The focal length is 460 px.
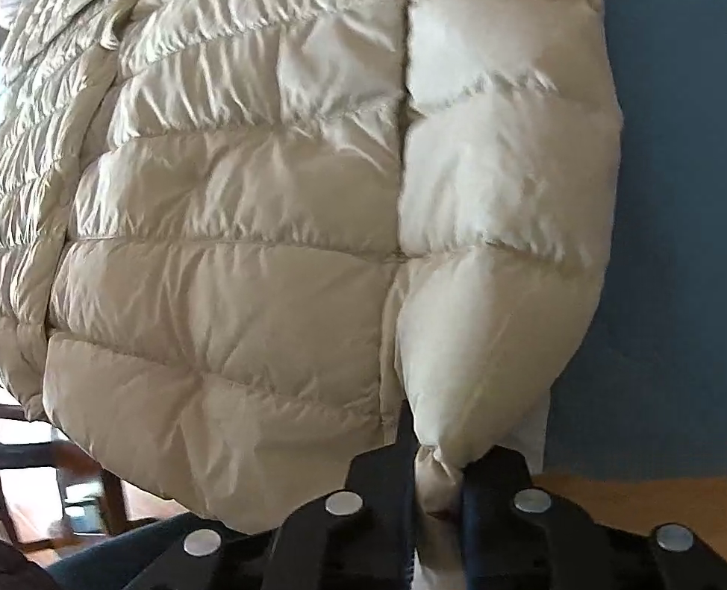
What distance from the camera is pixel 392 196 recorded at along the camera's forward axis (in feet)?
0.512

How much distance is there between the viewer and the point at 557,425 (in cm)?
13.9

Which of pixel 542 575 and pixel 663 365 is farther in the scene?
pixel 663 365

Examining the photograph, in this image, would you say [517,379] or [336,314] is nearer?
[517,379]

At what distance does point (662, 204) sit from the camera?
5.39 inches

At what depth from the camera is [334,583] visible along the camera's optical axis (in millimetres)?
65

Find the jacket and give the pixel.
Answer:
(260, 171)

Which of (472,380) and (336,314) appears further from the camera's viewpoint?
(336,314)

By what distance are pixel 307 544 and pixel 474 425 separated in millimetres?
43

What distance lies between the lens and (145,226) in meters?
0.212

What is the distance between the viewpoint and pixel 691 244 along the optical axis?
13.0 cm

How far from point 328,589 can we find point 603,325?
0.398 feet

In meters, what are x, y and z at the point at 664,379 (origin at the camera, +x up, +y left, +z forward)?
(-0.028, -0.099, 0.127)

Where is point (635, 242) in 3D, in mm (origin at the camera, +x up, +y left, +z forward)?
(19, -94, 139)

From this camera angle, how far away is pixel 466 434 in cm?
9.1

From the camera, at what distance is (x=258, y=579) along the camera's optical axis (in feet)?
0.224

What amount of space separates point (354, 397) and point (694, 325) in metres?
0.120
